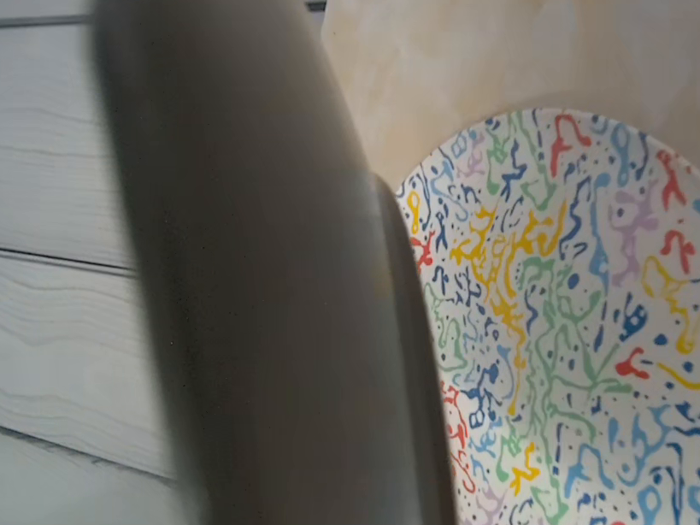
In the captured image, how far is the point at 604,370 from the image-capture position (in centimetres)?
21.4

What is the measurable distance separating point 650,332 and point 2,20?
1.278ft

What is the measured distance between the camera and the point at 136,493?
556mm

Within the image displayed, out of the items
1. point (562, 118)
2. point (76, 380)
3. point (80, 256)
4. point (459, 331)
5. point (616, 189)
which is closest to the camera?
point (616, 189)

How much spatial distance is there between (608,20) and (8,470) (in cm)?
52.1

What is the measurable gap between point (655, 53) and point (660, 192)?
0.156ft

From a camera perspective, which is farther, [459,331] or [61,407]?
[61,407]

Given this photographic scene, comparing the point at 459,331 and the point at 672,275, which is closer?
the point at 672,275

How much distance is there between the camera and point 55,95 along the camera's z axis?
39.2cm

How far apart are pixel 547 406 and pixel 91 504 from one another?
1.509 feet

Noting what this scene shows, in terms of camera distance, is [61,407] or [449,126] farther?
[61,407]

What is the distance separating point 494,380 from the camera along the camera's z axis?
0.261 metres

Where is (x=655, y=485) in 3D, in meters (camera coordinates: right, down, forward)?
(0.108, 0.074, 0.195)

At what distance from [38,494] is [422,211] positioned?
41.9 centimetres

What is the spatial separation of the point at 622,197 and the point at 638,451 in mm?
87

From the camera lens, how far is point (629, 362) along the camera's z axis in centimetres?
20.5

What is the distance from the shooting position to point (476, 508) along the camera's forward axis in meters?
0.268

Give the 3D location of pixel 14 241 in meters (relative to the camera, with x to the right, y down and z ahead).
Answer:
(-0.231, -0.013, 0.414)

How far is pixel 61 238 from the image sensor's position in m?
0.429

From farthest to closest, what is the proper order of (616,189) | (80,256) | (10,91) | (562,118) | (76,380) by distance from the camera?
(76,380)
(80,256)
(10,91)
(562,118)
(616,189)

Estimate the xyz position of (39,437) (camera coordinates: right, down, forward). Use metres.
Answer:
(-0.251, 0.134, 0.484)

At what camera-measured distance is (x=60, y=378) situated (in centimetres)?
47.2

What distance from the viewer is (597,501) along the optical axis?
0.703ft
